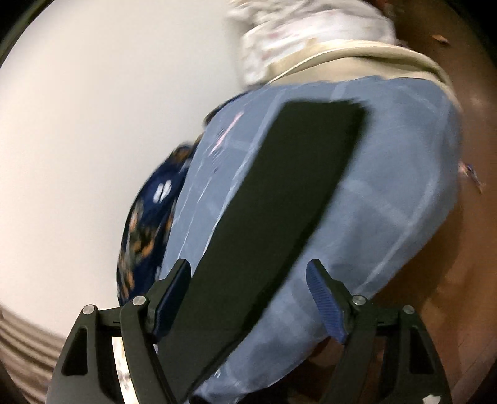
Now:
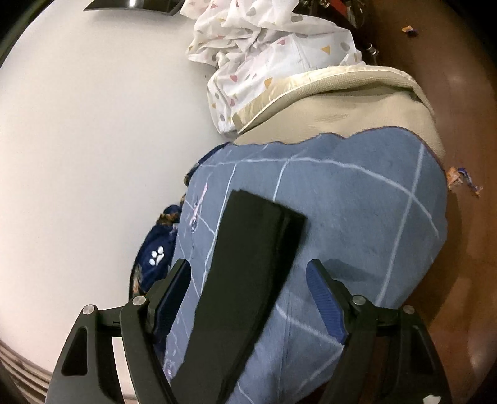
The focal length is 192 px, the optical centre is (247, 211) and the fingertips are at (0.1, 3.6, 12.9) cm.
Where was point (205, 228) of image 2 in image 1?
[234, 149]
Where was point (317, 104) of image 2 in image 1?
[358, 63]
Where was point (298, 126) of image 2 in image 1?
[340, 73]
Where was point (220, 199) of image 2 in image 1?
[259, 121]
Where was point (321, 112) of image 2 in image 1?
[361, 69]
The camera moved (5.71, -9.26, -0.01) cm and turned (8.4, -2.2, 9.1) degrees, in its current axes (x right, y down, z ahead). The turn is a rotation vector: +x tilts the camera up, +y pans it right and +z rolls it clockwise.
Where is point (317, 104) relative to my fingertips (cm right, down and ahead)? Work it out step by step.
Match in image 1: (358, 63)
Lens distortion: too large to triangulate
Depth ≈ 25.8 cm
Right of the camera ≈ 11.2 cm
Down from the camera ≈ -17.0 cm
Offset = (right, down, depth) − fingertips = (11.2, -17.0, 25.8) − (0.1, 3.6, 12.9) = (11.1, -20.6, 12.9) cm
Would closing now pinch that exact spot? no
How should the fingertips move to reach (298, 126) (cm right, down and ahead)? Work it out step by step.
Match in image 1: (340, 73)
Lens distortion: too large to triangulate
Depth ≈ 27.5 cm
Right of the camera ≈ 8.0 cm
Down from the camera ≈ -13.5 cm
Offset = (right, down, depth) − fingertips = (8.0, -13.5, 27.5) − (0.1, 3.6, 12.9) = (7.9, -17.1, 14.6) cm
Would closing now pinch that exact spot? no
